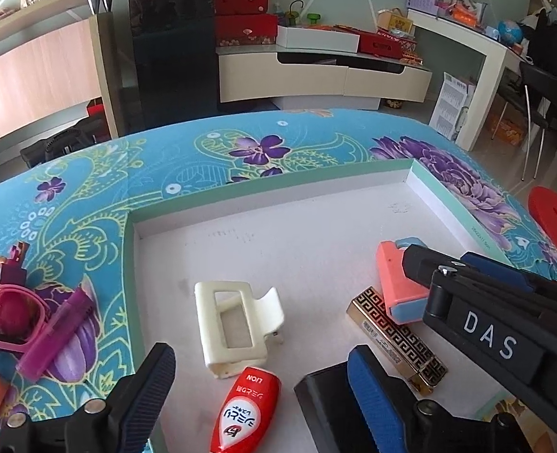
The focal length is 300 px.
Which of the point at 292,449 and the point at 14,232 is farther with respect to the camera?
the point at 14,232

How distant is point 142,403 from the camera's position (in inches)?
2.71

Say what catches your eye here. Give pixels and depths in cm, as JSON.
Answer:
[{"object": "black charger", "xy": [326, 424], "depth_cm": 10.6}, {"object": "cream hair clip", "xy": [234, 328], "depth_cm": 15.1}, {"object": "pink watch", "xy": [10, 319], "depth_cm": 13.8}, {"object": "floral cloth", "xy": [168, 161], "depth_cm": 29.9}, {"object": "red tube", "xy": [241, 424], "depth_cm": 11.9}]

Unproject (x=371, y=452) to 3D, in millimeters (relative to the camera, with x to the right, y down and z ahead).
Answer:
(44, 98, 97)

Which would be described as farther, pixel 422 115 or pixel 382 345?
pixel 422 115

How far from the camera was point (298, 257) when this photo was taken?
0.22 metres

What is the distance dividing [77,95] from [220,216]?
1288 millimetres

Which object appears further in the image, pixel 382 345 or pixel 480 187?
pixel 480 187

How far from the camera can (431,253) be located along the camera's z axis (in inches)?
5.30

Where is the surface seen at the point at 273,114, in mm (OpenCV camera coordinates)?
(-5, -157, 390)

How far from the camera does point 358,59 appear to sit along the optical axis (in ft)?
4.33

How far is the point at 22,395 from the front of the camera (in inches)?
4.71

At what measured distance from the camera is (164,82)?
40.52 inches

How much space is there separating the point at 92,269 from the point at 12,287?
73 millimetres

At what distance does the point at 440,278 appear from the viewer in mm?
83

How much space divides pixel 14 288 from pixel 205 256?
0.493 ft

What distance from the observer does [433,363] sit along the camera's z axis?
5.93 inches

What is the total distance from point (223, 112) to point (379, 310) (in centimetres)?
137.1
